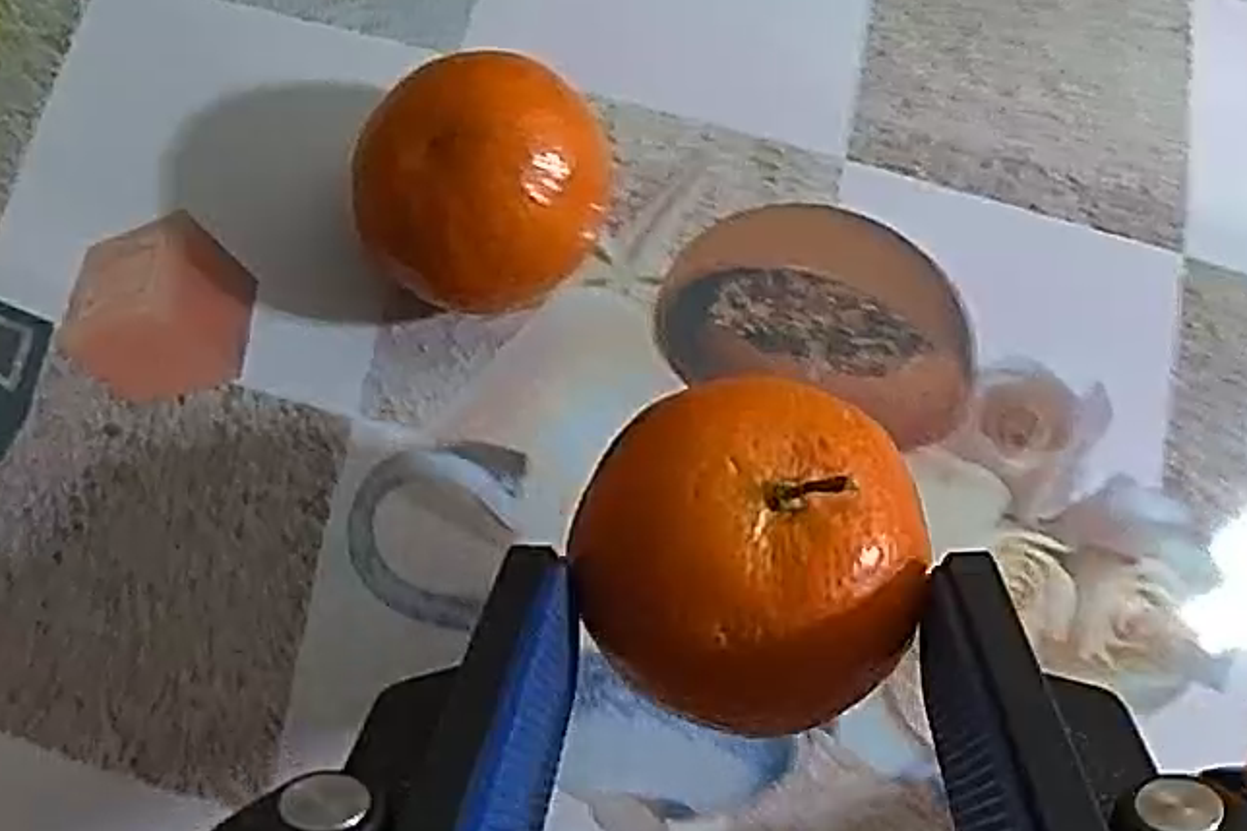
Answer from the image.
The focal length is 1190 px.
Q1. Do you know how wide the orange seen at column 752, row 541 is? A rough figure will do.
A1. 4 cm

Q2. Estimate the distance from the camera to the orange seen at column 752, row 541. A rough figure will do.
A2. 11 cm

